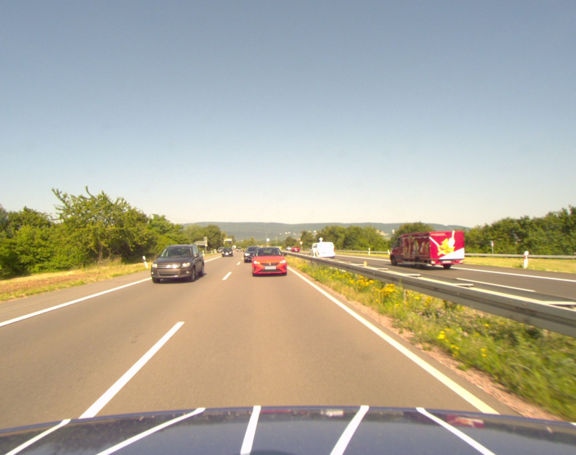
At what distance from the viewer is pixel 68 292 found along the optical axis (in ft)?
39.5

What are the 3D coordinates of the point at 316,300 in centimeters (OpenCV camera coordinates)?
(75, 214, 932)

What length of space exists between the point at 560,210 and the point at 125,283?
6796 centimetres

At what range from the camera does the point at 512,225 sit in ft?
200

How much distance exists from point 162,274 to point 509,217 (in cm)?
6654

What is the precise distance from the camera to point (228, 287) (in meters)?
12.4

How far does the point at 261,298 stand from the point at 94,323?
4683 mm

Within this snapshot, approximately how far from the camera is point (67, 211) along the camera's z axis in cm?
2891

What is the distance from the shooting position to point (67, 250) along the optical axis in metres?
33.2

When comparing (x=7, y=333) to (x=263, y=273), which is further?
(x=263, y=273)

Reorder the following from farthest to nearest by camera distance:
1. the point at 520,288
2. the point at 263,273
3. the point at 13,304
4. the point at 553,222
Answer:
the point at 553,222
the point at 263,273
the point at 520,288
the point at 13,304

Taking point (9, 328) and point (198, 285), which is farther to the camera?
point (198, 285)

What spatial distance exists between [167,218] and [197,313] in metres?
49.1

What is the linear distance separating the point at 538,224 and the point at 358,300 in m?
64.4

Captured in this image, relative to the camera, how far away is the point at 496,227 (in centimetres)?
6289

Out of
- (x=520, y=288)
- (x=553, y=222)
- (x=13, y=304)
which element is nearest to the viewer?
(x=13, y=304)

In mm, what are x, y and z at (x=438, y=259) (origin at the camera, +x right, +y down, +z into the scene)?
(8166, 1826, 18451)

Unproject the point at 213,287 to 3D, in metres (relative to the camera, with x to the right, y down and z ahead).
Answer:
(-3.00, 2.38, 12.11)

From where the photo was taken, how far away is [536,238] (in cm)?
5795

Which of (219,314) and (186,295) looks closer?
(219,314)

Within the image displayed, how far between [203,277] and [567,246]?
63.7 m

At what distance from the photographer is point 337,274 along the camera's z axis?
1408 cm

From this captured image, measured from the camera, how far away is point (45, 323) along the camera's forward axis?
260 inches
